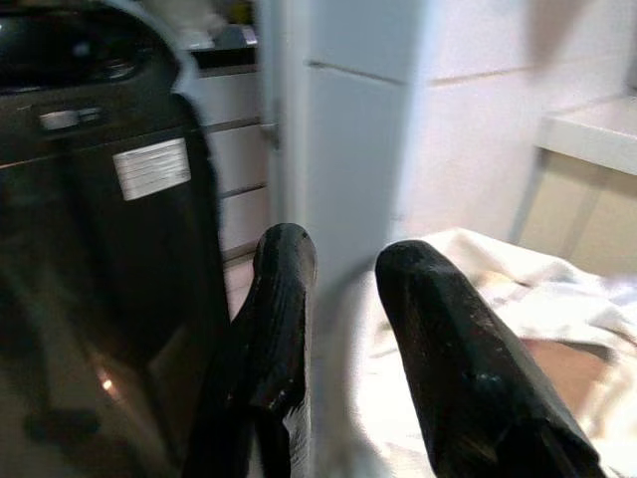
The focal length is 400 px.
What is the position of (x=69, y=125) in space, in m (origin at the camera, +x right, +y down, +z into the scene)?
(-0.203, -0.089, 0.328)

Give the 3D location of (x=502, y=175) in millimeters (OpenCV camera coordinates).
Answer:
(174, -55, 377)

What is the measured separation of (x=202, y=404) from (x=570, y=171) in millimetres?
472

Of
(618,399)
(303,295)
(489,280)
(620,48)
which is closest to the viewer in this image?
(303,295)

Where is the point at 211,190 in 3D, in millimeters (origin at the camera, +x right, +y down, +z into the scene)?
(-114, -47, 433)

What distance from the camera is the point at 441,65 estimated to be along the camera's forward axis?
0.261 meters

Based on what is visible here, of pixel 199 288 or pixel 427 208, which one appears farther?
pixel 199 288

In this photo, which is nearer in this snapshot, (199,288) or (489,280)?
(489,280)

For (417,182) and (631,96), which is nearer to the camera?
(417,182)

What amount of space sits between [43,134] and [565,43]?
0.437m

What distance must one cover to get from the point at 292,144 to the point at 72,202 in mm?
203

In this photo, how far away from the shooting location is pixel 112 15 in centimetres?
33.9

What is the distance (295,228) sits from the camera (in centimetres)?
10.1

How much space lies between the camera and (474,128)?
314 millimetres

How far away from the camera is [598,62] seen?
38.7cm

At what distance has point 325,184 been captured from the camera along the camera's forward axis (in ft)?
1.265

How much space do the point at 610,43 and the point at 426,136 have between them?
25.2 cm

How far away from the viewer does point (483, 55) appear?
280 mm

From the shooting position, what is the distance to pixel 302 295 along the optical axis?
73mm

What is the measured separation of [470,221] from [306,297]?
1.105ft

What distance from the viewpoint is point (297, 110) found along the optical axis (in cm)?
37.2

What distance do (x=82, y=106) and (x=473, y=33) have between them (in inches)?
12.00

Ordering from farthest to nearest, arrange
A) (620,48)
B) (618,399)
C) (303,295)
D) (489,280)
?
(620,48)
(489,280)
(618,399)
(303,295)
